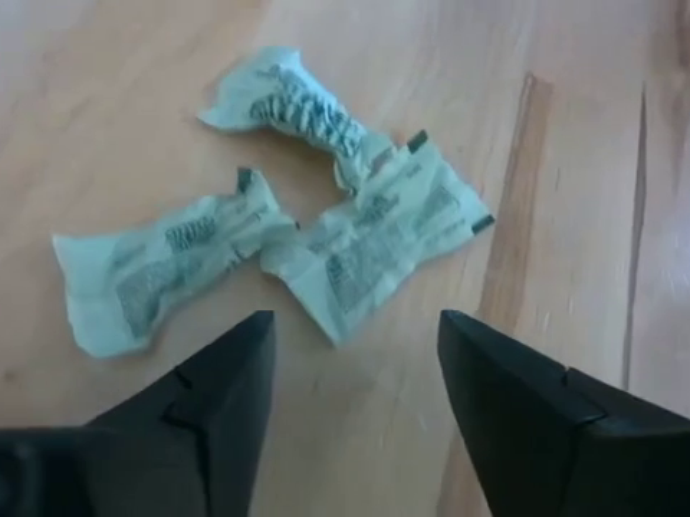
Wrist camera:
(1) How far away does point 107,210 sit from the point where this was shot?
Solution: 0.113 meters
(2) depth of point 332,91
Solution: 0.141 meters
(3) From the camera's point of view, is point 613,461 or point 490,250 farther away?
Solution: point 490,250
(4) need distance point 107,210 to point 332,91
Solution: 0.073 meters
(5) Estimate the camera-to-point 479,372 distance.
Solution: 0.085 meters
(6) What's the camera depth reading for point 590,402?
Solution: 0.064 meters
